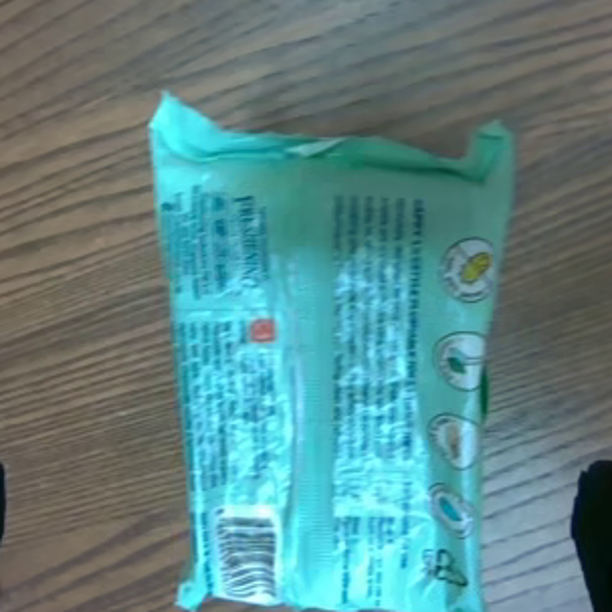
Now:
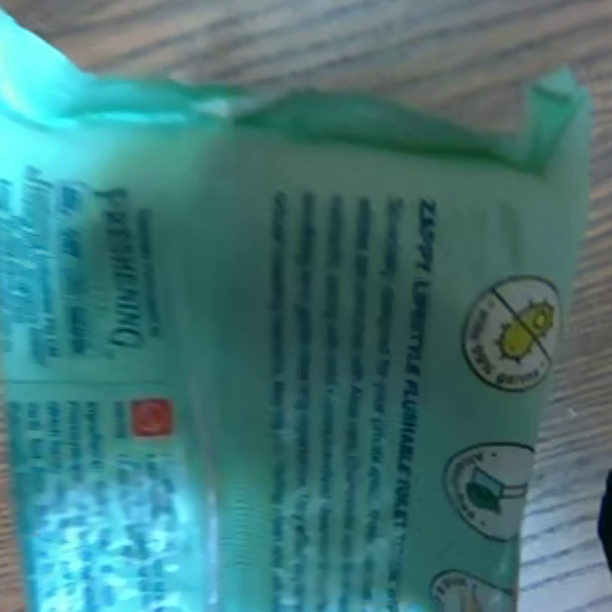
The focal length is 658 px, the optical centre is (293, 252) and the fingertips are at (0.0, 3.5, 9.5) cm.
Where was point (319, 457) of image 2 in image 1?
[361, 349]
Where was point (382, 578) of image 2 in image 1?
[401, 424]
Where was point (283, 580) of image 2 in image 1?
[341, 429]
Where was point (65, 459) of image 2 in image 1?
[211, 357]
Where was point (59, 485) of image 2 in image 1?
[207, 373]
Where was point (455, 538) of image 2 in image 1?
[442, 393]
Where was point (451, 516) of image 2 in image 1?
[439, 379]
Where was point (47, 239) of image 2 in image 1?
[205, 226]
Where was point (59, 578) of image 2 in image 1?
[206, 432]
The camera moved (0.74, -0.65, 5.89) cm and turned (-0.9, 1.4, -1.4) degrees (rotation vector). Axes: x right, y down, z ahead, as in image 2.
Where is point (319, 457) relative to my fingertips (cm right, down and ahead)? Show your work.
Match in image 1: (361, 349)
Lens distortion: small
Without the rotation = (361, 349) rotated by (0.9, -1.4, 1.4) degrees = (342, 340)
Parallax in y = 340 - 457 = -117 px
Pixels from centre = 340 - 252 = 88 px
Depth = (focal length * move down - pixels from centre * move ahead) / parallax = (658 * (-0.65) - 88 * 5.89) / (-117) = (-427.7 - 518.32) / (-117) = -946.02 / (-117) = 8.1 cm
Right of the camera = (x - centre x) * depth / focal length = (319 - 293) * 8.1 / 658 = 0.3 cm
Down from the camera = (y - centre y) * depth / focal length = (457 - 252) * 8.1 / 658 = 2.5 cm
Offset = (right, down, depth) - fingertips = (0.3, 2.5, 8.1) - (0.0, 3.5, 9.5) = (0.3, -1.0, -1.4) cm
Between the fingers? maybe
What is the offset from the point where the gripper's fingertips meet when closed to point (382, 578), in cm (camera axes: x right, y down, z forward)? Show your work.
Match in image 1: (401, 424)
Lens distortion: small
Without the rotation = (401, 424) rotated by (0.9, -1.4, 1.4) degrees = (380, 415)
Parallax in y = 415 - 578 = -163 px
Pixels from centre = 415 - 252 = 163 px
Depth = (focal length * move down - pixels from centre * move ahead) / parallax = (658 * (-0.65) - 163 * 5.89) / (-163) = (-427.7 - 960.07) / (-163) = -1387.77 / (-163) = 8.5 cm
Right of the camera = (x - centre x) * depth / focal length = (382 - 293) * 8.5 / 658 = 1.1 cm
Down from the camera = (y - centre y) * depth / focal length = (578 - 252) * 8.5 / 658 = 4.2 cm
Offset = (right, down, depth) - fingertips = (1.1, 4.2, 8.5) - (0.0, 3.5, 9.5) = (1.1, 0.7, -1.0) cm
Between the fingers? yes
